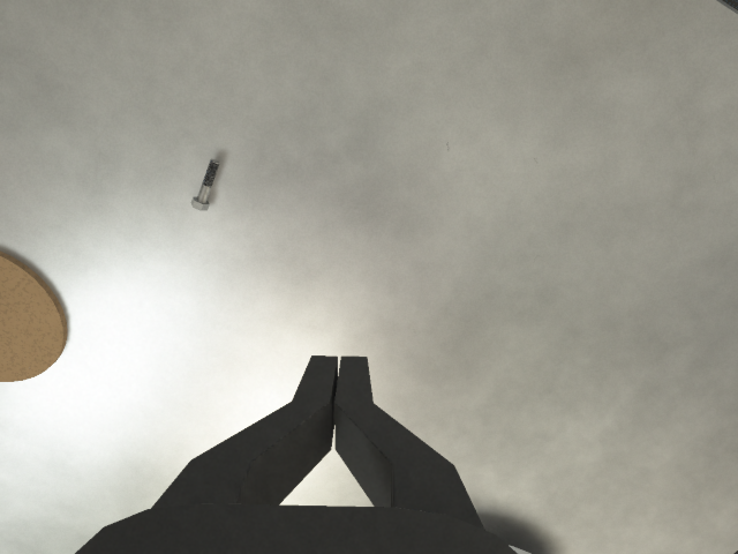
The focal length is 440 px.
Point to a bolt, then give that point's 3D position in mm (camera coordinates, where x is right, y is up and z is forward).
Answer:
[205,187], at (-83, 45, 224)

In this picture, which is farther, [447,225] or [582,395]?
[582,395]

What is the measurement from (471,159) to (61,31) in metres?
0.200

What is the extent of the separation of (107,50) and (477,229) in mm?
200

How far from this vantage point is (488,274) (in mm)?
253

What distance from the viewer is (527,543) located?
0.349 metres

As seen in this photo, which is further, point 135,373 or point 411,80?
point 135,373

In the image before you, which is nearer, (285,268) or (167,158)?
(167,158)

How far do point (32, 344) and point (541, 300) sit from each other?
0.303 meters

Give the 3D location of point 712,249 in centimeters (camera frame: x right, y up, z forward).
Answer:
(19.4, 1.5, 24.9)

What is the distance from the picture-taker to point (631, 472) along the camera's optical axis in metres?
0.319

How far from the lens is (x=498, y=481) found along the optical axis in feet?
1.053

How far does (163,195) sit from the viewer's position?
232 millimetres

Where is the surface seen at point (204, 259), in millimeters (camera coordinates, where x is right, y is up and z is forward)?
(-92, 10, 247)

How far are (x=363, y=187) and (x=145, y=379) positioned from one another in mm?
184

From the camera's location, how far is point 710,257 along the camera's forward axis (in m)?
0.251

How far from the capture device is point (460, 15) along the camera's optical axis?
20.0cm

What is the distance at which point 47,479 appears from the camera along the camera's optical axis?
0.313 m
